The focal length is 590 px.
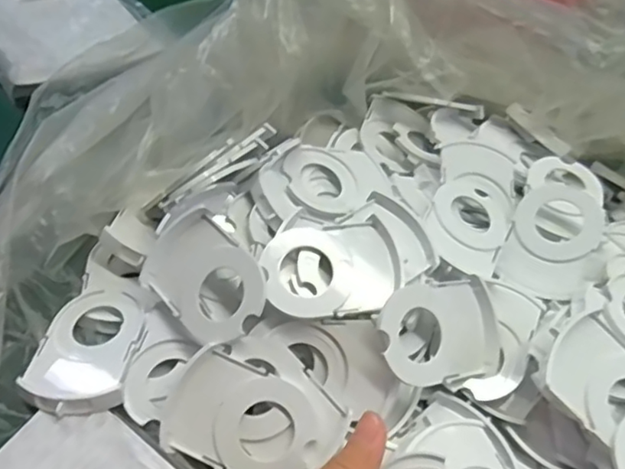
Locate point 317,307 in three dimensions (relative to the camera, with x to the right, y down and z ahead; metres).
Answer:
(0.003, 0.040, 0.323)

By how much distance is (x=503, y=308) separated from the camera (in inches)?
13.82

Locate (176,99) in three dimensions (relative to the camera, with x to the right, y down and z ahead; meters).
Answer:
(-0.090, -0.089, 0.394)

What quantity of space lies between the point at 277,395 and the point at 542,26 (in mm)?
303

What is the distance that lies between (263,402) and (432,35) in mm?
294

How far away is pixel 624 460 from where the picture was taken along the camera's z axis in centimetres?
29.0

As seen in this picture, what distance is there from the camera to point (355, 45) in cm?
42.9

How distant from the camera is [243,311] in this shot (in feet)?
1.058

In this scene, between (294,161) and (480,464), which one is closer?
(480,464)

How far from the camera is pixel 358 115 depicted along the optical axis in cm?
45.5

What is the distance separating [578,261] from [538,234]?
3.0 centimetres

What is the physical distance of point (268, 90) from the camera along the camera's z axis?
0.433 m

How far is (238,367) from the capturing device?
0.322m

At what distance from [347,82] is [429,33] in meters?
0.072

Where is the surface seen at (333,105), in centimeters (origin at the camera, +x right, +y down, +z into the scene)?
(1.6, -9.8, 45.1)

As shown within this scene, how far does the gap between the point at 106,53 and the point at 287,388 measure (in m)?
0.301

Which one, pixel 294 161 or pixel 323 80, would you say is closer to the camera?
pixel 294 161

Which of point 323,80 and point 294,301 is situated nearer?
point 294,301

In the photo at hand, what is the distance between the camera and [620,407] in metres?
0.309

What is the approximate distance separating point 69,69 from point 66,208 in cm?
14.0

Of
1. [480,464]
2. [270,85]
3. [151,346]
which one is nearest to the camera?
[480,464]

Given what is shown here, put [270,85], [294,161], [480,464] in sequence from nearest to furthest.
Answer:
[480,464], [294,161], [270,85]

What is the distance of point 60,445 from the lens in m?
0.313
